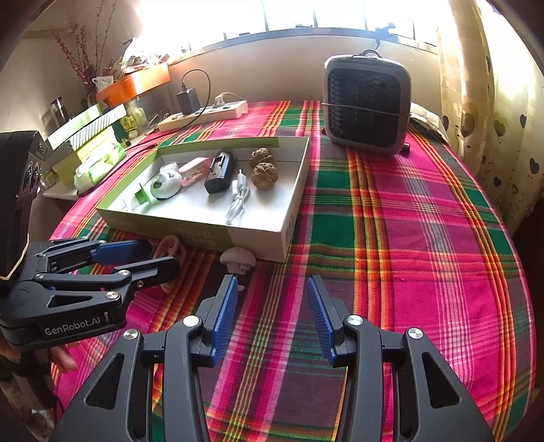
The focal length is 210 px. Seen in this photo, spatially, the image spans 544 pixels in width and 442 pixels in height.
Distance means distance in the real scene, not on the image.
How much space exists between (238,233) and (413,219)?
160 mm

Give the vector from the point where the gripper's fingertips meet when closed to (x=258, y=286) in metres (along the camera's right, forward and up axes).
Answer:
(-0.010, 0.018, -0.006)

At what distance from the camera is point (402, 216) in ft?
0.558

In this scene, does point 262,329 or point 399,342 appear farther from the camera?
point 262,329

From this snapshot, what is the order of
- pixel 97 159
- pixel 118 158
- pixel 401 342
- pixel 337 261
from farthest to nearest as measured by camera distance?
pixel 118 158 > pixel 97 159 > pixel 337 261 > pixel 401 342

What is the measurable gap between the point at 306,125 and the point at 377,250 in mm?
277

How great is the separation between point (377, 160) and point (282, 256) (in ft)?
0.625

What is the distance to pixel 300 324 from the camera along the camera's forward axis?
0.124 metres

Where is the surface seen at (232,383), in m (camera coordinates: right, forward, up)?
(-0.023, 0.102, -0.096)

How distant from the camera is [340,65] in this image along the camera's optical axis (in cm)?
18.6

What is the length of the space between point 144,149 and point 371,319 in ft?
1.654

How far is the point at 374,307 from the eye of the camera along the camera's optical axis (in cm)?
12.2

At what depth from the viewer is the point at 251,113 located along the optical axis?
441 mm

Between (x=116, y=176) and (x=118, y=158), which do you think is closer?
(x=116, y=176)

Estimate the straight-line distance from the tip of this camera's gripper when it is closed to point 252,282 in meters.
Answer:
0.026

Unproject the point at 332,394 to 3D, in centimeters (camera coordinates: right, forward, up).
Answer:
(3.6, 9.0, -9.7)

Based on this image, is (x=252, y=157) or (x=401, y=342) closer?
(x=401, y=342)

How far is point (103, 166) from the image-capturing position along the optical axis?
347 millimetres

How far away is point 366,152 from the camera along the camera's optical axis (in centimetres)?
25.3

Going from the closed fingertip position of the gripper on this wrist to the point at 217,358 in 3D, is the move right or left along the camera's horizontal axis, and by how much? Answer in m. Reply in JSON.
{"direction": "left", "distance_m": 0.022}

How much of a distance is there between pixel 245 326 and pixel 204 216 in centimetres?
12.0

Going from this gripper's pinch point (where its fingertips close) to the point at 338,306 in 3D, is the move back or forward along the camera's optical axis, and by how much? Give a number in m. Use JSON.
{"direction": "back", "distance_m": 0.041}

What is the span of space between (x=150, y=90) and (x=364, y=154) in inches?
25.93

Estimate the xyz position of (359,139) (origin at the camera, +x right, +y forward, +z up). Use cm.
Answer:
(11.7, 23.8, 11.6)

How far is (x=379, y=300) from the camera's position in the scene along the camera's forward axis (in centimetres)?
12.5

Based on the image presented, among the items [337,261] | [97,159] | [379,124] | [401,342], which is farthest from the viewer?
[97,159]

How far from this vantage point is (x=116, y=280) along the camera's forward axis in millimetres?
93
